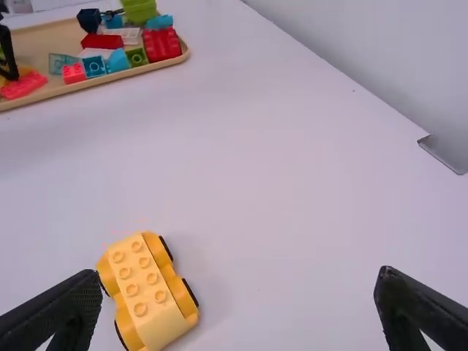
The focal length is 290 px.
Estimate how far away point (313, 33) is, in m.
0.532
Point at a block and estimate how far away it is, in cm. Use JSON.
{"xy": [74, 73], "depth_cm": 44.1}
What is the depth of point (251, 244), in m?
0.280
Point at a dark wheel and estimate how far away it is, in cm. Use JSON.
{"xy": [192, 299], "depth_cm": 22.2}
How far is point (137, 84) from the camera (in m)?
0.457
